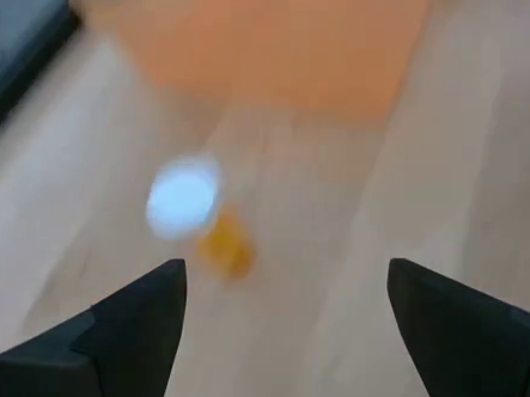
How far am I from the white cap, measured at the fingertips? Measure in inches. Answer in JSON. Answer: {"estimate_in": 1.9}
